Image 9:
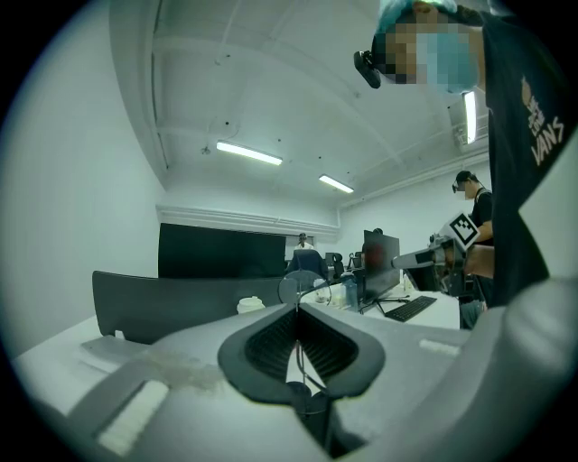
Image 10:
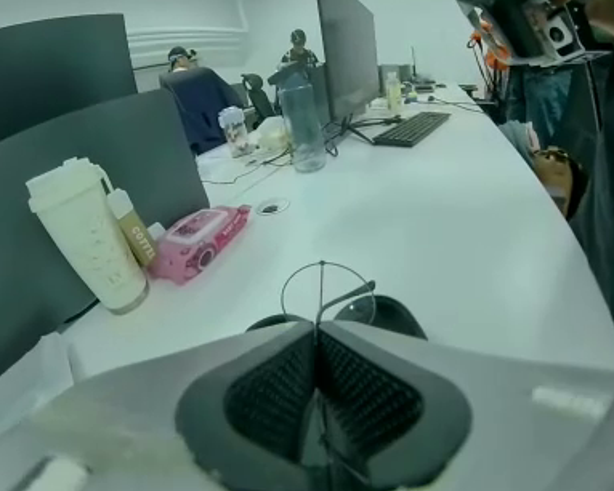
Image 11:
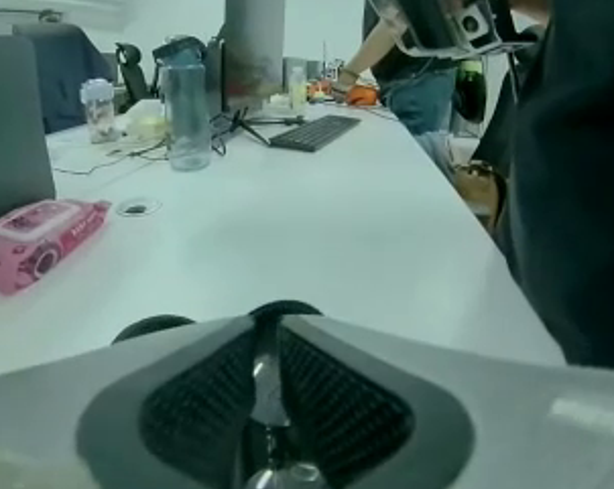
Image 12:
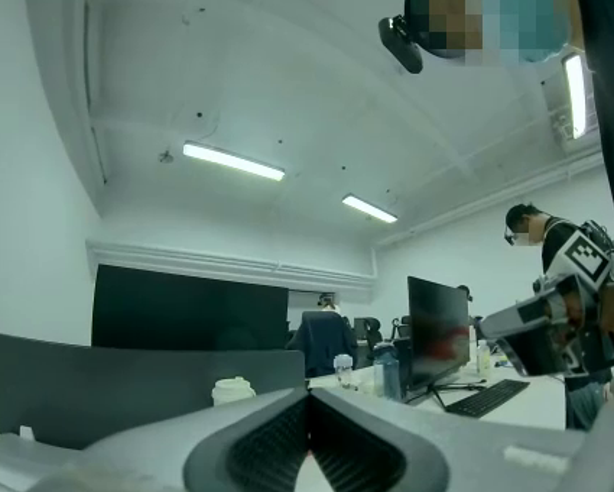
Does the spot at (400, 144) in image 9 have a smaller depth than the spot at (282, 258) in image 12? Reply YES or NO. YES
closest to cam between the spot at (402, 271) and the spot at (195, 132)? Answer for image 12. The spot at (195, 132)
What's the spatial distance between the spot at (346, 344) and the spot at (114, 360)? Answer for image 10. 0.29 m
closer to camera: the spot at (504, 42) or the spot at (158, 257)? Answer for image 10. The spot at (504, 42)
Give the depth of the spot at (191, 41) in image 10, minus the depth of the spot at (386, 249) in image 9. 1.64 m
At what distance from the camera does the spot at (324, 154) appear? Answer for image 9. 2.79 m
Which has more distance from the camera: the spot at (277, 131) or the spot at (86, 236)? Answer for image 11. The spot at (277, 131)
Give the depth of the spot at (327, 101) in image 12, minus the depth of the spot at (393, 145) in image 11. 1.56 m
